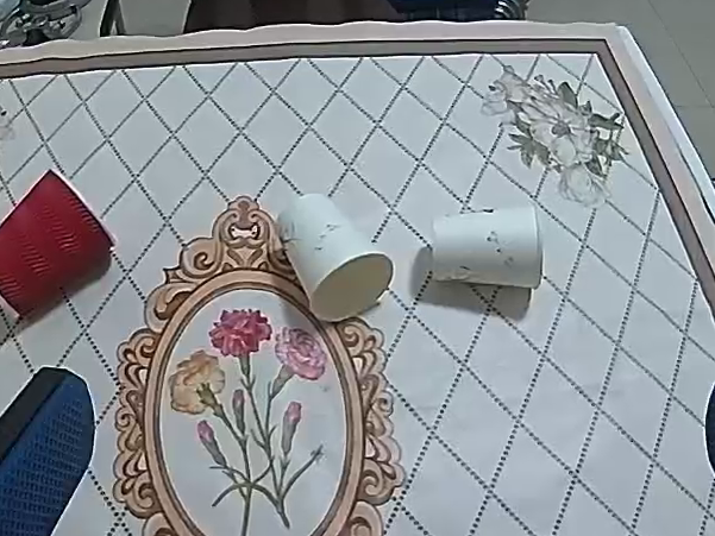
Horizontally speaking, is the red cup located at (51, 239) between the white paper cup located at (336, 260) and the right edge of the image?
no
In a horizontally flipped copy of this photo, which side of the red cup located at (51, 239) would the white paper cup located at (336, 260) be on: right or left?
left
